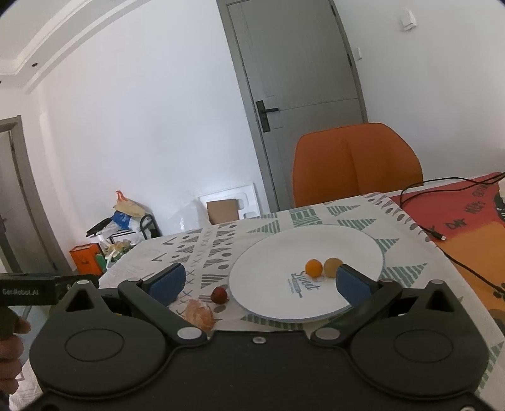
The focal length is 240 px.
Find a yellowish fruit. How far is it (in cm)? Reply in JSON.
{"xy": [332, 261], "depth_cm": 30.0}
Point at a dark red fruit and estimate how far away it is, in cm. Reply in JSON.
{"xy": [220, 296], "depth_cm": 31.3}
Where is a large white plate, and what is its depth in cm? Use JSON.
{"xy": [262, 276], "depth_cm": 33.7}
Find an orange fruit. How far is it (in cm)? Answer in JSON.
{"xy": [312, 267], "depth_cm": 31.0}
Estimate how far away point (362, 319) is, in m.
0.06
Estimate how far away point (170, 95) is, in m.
1.61
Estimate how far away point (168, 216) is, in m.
1.94
